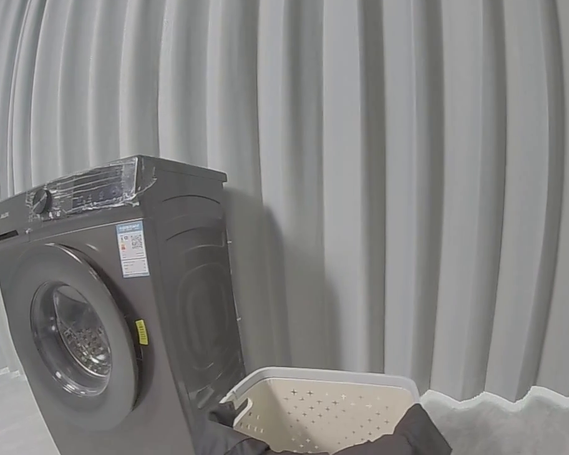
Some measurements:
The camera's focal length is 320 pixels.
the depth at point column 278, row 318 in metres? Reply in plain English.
About 1.135 meters from the camera.

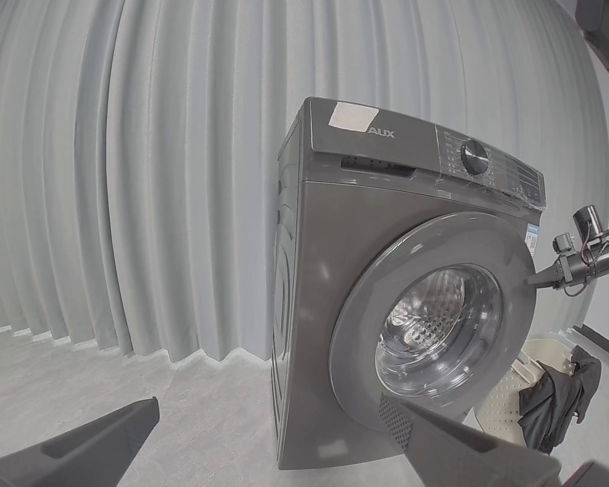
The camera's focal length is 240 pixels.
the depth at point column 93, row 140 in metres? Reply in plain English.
About 0.662 meters from the camera.

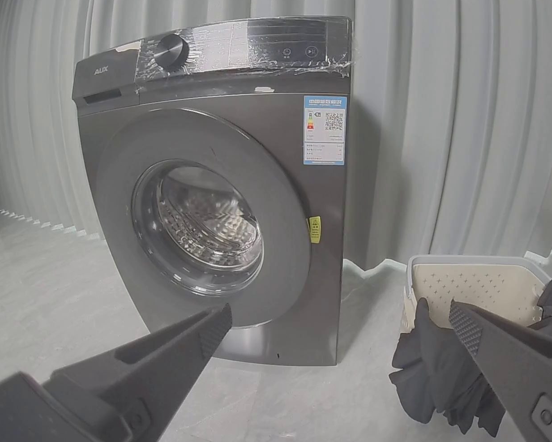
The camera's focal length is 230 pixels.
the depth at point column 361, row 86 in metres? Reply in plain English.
About 0.719 meters from the camera.

